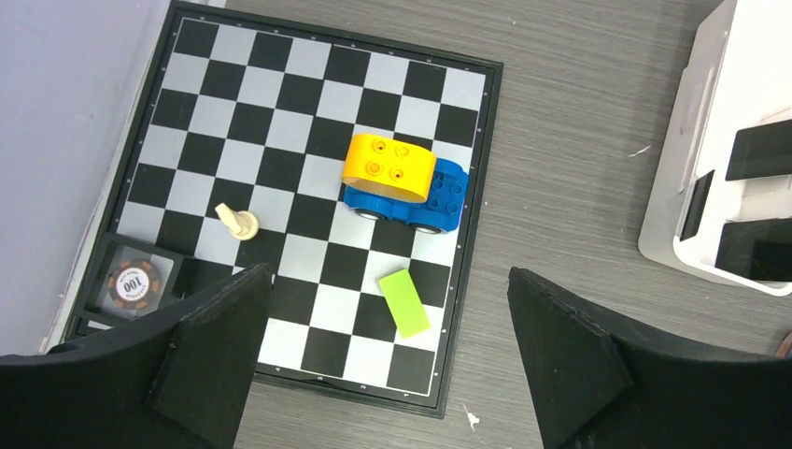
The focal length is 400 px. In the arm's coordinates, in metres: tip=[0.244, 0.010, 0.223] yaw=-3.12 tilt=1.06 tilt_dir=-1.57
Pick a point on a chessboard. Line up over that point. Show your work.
Chessboard: pixel (280, 94)
Where the gripper would land: (383, 289)
Error right in the image ≈ -0.093 m
Error up in the image ≈ 0.174 m
Image right, in the arm's axes = (cos(yaw), sin(yaw)) = (cos(-3.12), sin(-3.12)) = (-1.000, -0.022)
Image up, in the arm's axes = (-sin(yaw), cos(yaw)) = (0.022, -1.000)
Move = error right × image right + error up × image up = -0.093 × (-1.000, -0.022) + 0.174 × (0.022, -1.000) = (0.097, -0.172) m
Goal = tip + move = (0.244, 0.010) + (0.097, -0.172) = (0.341, -0.162) m
Distance to move = √(0.097² + (-0.172)²) = 0.197 m
Lined up to begin with (within 0.02 m)? 0.197 ≥ 0.02, so no
